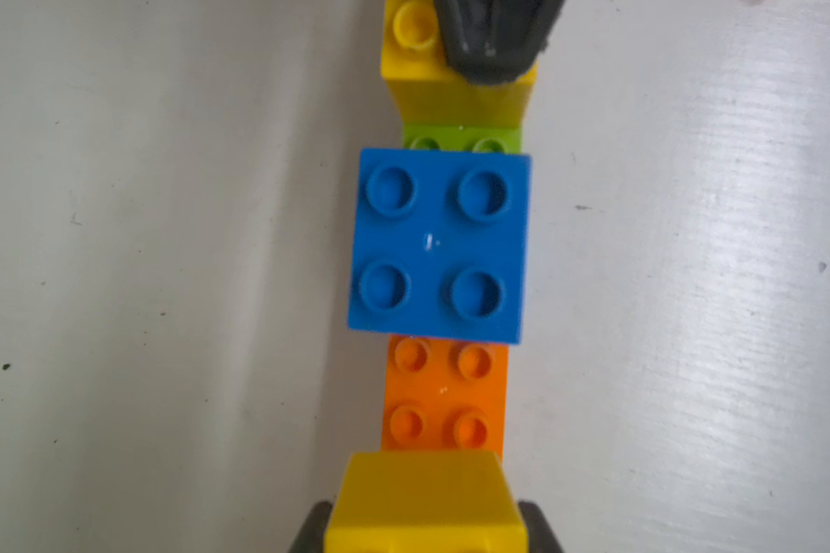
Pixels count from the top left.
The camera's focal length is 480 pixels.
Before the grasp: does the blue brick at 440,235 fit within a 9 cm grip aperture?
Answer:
Yes.
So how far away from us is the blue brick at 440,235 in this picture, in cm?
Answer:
Depth: 10.1 cm.
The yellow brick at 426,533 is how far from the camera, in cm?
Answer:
The depth is 7.5 cm.
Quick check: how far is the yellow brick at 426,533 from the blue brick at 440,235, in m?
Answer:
I'd say 0.052 m.
